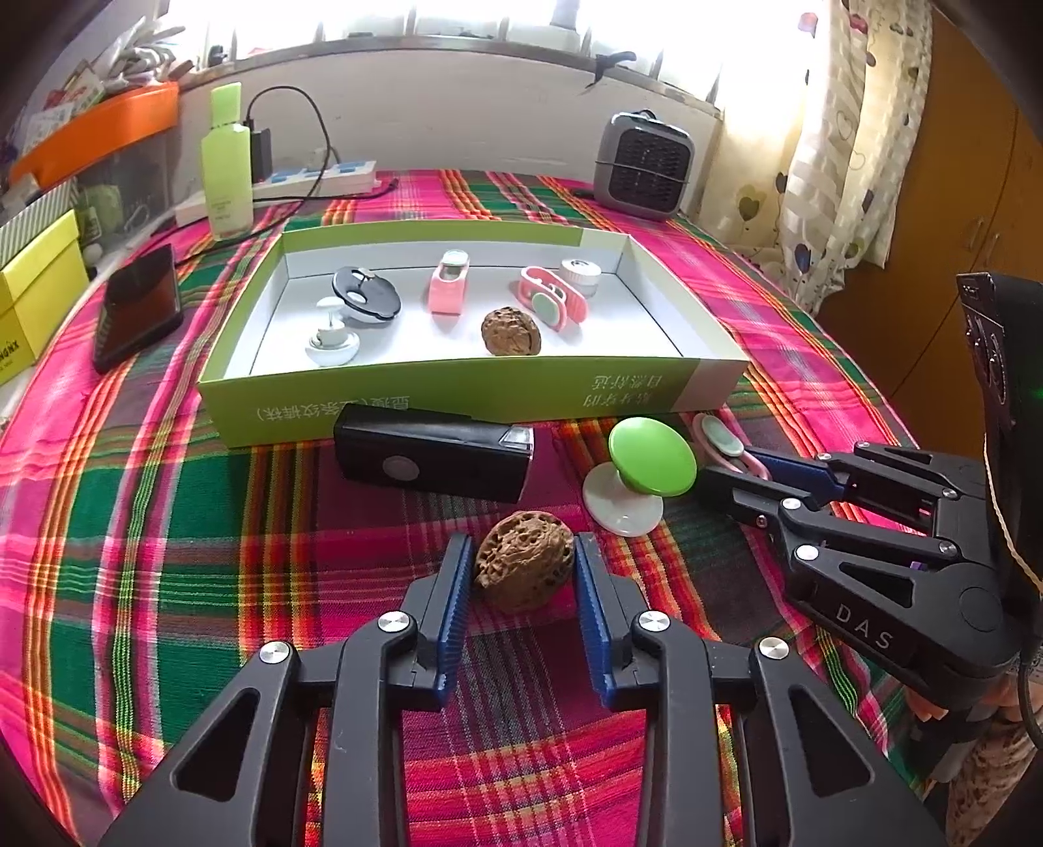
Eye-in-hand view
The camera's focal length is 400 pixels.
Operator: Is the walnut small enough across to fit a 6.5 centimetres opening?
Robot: Yep.
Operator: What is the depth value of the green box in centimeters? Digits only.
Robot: 14.3
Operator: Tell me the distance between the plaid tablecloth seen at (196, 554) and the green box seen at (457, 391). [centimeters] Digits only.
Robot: 11.7
